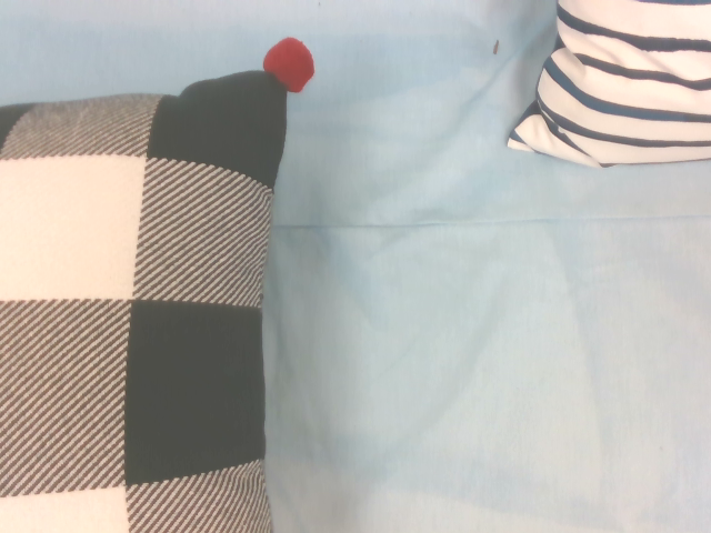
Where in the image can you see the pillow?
(132, 310)

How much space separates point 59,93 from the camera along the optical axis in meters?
0.395

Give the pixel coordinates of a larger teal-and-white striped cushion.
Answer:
[622,89]
